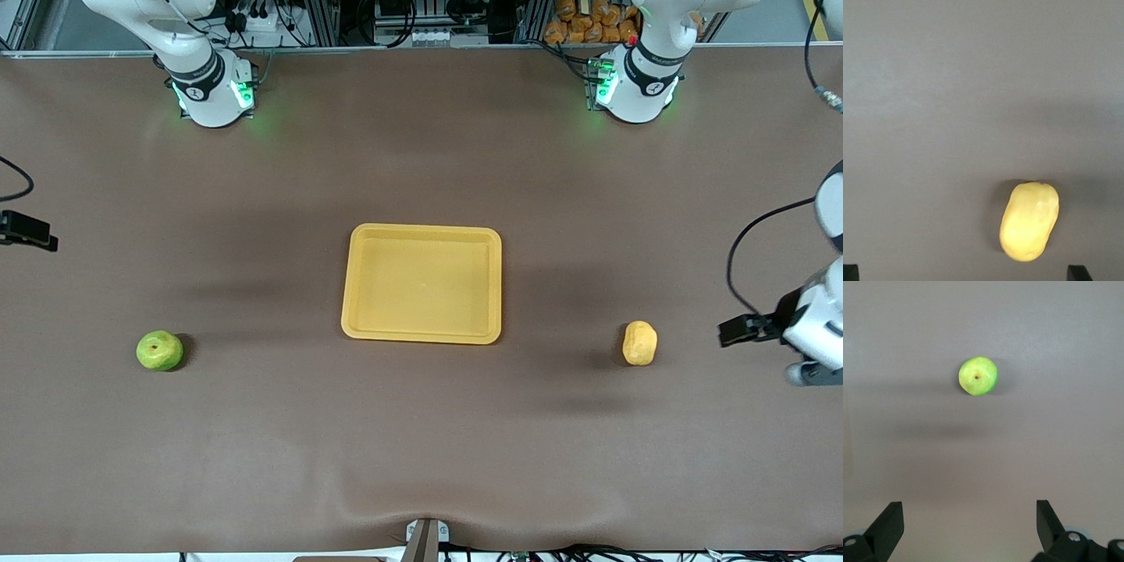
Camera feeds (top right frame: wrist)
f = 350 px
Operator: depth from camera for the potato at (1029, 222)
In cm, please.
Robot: The depth is 37 cm.
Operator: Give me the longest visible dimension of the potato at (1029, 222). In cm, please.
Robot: Around 9 cm long.
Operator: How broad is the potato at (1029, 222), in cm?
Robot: About 6 cm across.
